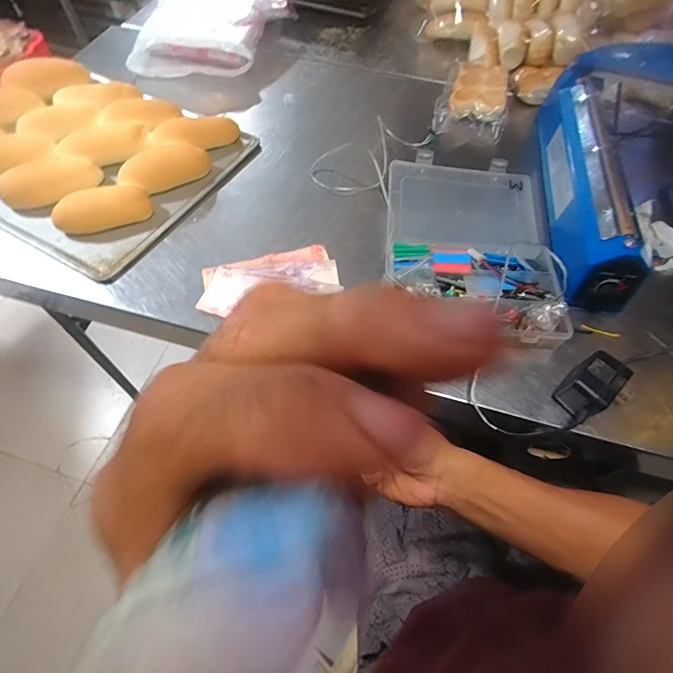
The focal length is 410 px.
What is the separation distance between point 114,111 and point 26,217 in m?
0.215

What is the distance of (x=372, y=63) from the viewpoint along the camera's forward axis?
2.604ft

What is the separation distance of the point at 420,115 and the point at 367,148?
14.3 centimetres

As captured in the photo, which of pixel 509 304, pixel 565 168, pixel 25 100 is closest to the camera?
pixel 509 304

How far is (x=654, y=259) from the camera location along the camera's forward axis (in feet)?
1.731

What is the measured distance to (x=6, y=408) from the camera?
1.163 metres

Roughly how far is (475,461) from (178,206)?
50.0cm

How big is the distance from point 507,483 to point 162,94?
2.674ft

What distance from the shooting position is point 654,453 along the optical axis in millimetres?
413

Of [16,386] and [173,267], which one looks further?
[16,386]

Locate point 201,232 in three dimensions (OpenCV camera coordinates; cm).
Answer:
(-18.1, -14.0, 55.2)

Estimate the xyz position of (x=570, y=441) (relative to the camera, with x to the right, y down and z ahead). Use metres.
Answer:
(0.242, 0.109, 0.427)

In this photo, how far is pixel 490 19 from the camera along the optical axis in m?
0.778

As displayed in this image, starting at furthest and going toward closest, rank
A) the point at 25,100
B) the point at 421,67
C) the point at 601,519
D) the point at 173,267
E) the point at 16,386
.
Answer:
the point at 16,386 → the point at 421,67 → the point at 25,100 → the point at 173,267 → the point at 601,519

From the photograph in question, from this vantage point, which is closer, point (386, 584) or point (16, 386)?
point (386, 584)

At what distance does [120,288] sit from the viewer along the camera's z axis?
49.4 cm

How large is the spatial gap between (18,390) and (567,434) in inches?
54.95

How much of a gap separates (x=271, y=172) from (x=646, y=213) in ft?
1.710

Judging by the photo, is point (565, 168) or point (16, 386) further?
point (16, 386)

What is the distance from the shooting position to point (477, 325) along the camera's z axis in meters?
0.462

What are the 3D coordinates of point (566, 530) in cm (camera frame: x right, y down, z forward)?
(19.6, 16.5, 35.1)

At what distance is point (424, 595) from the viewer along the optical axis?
1.665 ft

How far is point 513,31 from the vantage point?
72.3 cm
